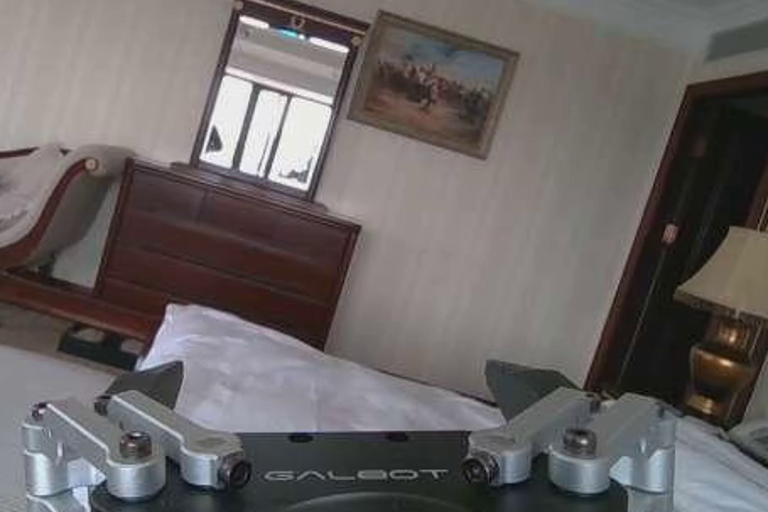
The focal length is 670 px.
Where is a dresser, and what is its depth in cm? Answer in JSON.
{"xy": [198, 237], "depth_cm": 317.3}
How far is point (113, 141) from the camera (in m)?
3.568
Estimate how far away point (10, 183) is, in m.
3.180
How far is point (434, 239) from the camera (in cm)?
368.6
